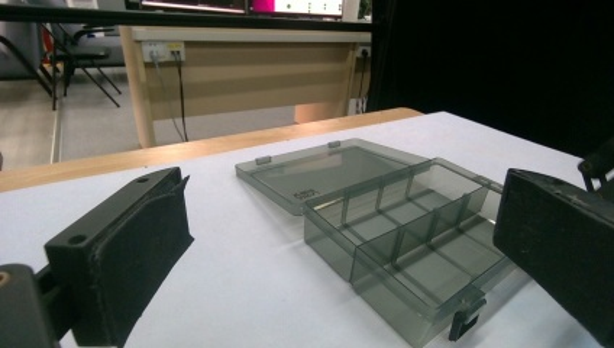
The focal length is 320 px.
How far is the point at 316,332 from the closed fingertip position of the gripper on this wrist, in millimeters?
143

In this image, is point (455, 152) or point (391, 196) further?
point (455, 152)

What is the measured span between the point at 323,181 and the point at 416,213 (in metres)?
0.110

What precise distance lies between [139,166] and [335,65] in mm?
1601

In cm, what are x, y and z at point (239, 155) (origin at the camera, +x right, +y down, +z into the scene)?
(-9.3, -2.5, 43.3)

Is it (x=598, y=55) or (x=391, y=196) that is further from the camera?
(x=598, y=55)

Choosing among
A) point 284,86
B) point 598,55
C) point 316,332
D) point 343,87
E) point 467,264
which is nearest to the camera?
point 316,332

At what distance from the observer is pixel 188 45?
140.6cm

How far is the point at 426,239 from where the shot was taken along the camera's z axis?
0.292 metres

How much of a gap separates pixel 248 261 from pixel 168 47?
4.552 feet

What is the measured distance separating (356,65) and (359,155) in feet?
5.258

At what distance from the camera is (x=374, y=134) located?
1.780ft

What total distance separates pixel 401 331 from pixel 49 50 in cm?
384.4

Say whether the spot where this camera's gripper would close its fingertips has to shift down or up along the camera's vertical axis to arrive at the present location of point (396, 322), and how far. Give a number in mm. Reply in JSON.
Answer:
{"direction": "down", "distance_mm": 98}

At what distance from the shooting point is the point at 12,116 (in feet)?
7.640

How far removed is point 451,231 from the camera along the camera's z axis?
31.4 cm

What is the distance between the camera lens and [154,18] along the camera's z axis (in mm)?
1060

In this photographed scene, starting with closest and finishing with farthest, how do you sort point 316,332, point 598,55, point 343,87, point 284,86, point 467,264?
point 316,332, point 467,264, point 598,55, point 284,86, point 343,87

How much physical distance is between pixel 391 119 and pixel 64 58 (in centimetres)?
332.9

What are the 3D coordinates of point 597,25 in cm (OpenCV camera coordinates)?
(64.0, -32.8, 69.1)

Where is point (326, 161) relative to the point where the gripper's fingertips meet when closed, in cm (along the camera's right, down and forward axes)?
(1.6, -1.9, 31.4)

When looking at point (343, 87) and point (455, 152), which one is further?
point (343, 87)

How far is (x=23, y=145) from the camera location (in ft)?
6.352

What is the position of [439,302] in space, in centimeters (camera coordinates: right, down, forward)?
(10.0, 9.7, 23.7)

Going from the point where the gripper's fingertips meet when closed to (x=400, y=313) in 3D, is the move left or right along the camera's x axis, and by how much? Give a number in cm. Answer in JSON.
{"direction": "right", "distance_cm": 5.1}

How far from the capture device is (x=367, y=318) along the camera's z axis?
0.221 m

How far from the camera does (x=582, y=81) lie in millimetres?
727
